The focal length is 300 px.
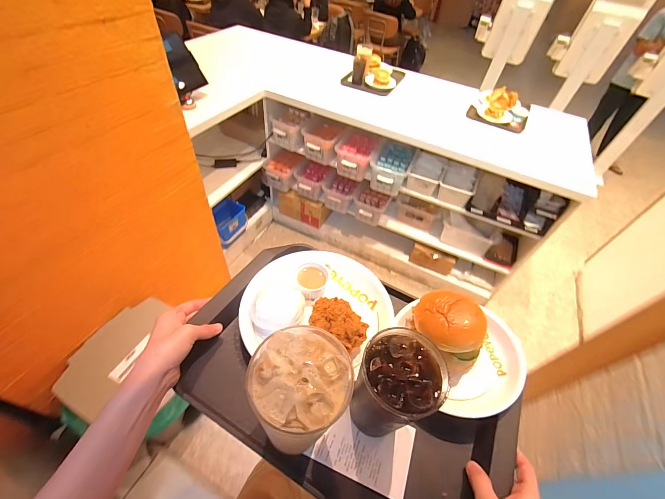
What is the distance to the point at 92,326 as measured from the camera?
3.346 ft

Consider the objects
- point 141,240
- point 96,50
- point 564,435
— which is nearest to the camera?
point 564,435

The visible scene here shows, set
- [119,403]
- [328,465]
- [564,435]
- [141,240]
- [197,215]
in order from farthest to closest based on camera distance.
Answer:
[197,215] → [141,240] → [564,435] → [328,465] → [119,403]

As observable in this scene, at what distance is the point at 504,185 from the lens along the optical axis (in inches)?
57.34

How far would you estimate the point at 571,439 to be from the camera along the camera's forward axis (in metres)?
0.473

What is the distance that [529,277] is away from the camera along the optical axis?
2037 millimetres

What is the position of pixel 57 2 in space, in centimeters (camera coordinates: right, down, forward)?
(-61.4, -55.1, 66.7)

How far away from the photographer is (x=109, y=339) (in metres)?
1.075

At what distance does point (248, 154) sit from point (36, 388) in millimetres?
1457

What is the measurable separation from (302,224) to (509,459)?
1810 mm

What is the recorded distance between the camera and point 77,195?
2.824 feet

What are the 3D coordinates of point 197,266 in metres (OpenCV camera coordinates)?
(-0.620, 0.076, 1.378)

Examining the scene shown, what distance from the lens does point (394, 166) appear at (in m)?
1.536

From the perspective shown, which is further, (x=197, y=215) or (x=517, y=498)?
(x=197, y=215)

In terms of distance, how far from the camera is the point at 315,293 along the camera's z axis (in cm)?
46.8

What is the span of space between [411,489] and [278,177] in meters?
1.741

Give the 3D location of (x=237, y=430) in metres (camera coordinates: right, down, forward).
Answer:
(-0.112, 0.212, 0.351)

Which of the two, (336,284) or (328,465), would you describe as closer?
(328,465)

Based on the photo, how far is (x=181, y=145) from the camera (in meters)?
1.066

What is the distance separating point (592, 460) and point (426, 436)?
0.270 metres

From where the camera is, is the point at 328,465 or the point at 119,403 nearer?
the point at 119,403

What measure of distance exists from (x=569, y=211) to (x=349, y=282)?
1291 millimetres

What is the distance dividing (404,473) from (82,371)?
114.7 cm
